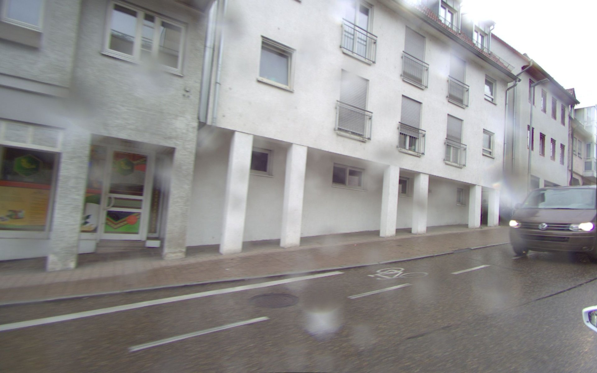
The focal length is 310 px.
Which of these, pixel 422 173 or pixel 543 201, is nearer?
pixel 543 201

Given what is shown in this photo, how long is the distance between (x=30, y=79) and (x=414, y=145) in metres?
12.1

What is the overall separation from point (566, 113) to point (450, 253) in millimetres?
22442

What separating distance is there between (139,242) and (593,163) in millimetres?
32869

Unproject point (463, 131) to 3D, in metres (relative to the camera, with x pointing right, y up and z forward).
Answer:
(7.75, 2.62, 14.62)

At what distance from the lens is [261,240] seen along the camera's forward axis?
10.4 meters

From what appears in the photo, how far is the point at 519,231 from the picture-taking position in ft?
28.4

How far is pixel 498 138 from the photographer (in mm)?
16516

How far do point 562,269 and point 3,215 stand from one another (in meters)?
13.9

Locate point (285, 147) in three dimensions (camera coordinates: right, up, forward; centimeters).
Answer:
(-55, 142, 1106)

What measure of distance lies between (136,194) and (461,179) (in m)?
13.9

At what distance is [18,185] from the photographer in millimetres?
7549

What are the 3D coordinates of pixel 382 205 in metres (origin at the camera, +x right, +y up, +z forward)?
(3.14, -0.61, 11.73)

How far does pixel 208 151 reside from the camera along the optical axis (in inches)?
376

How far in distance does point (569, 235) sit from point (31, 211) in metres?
13.5

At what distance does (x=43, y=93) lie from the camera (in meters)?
6.10

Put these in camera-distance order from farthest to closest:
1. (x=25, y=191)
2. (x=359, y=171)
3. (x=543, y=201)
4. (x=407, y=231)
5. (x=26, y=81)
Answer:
1. (x=359, y=171)
2. (x=407, y=231)
3. (x=543, y=201)
4. (x=25, y=191)
5. (x=26, y=81)

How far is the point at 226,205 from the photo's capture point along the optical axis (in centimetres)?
822

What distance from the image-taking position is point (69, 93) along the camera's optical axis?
6454 millimetres

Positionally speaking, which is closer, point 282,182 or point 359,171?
point 282,182

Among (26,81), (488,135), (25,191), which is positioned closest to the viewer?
(26,81)

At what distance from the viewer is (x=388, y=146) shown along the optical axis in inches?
462

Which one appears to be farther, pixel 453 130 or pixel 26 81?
pixel 453 130
